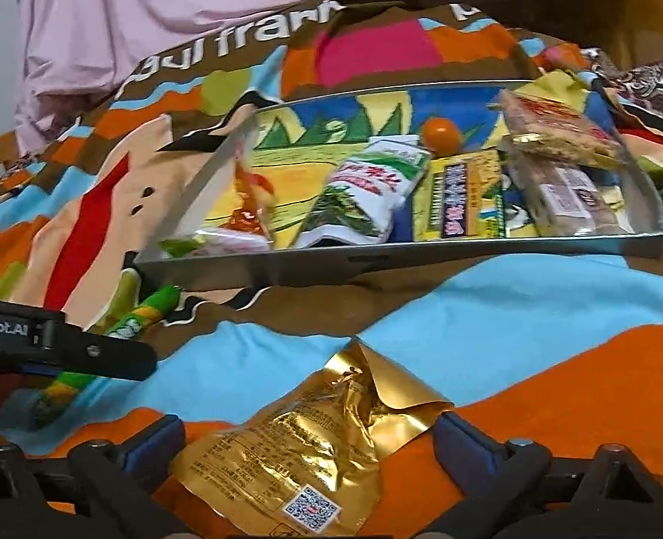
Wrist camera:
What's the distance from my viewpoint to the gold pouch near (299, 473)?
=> about 0.112 meters
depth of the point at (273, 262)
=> about 0.257 meters
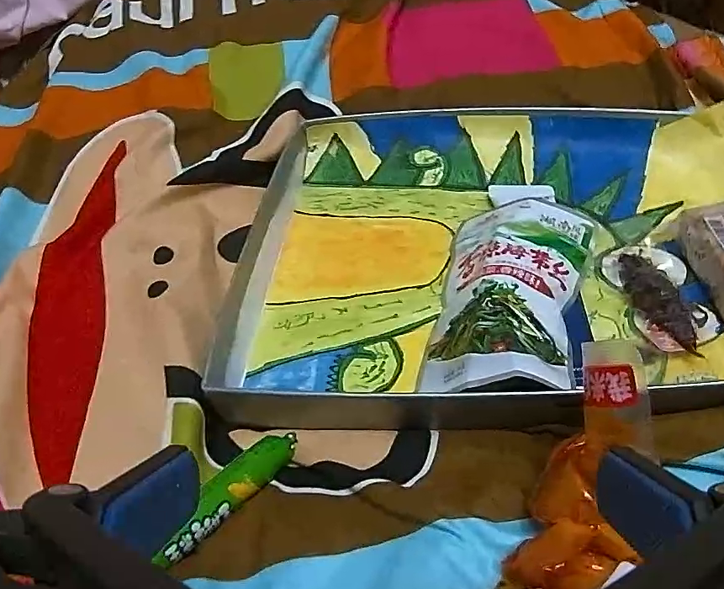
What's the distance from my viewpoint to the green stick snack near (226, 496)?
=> about 0.259 meters
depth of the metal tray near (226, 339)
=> about 0.335 meters
